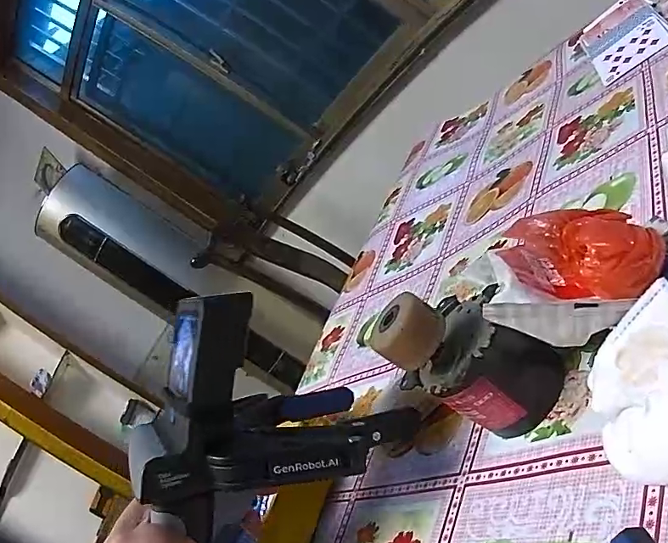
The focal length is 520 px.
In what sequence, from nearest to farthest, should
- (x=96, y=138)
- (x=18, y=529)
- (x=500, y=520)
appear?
(x=500, y=520)
(x=18, y=529)
(x=96, y=138)

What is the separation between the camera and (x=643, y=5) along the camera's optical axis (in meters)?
0.442

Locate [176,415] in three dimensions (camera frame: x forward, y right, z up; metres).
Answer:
(0.269, -0.087, -0.074)

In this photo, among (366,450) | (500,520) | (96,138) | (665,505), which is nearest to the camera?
(665,505)

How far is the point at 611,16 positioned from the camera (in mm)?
480

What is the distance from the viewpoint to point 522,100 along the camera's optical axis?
0.617m

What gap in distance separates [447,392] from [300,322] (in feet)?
6.624

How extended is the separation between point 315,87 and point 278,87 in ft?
0.461

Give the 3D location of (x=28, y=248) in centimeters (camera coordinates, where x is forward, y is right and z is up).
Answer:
(213.3, -141.9, 18.3)

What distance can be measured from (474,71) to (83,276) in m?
1.814

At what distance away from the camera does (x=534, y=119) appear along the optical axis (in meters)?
0.541

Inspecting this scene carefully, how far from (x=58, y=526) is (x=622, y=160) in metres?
2.279

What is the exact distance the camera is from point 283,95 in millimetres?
1907

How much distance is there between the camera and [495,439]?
0.262 meters

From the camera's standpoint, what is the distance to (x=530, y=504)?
0.687 ft

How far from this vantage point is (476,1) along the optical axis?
1.241 metres

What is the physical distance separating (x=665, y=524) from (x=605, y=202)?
22.7 cm

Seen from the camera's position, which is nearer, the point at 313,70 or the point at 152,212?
the point at 313,70

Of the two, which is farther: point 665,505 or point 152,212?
point 152,212

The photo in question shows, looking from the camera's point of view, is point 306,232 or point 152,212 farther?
point 152,212

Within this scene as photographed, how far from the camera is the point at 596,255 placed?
0.186 metres

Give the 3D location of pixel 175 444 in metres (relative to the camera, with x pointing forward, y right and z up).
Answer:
(0.260, -0.087, -0.087)

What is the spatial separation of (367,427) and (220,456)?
0.087 m
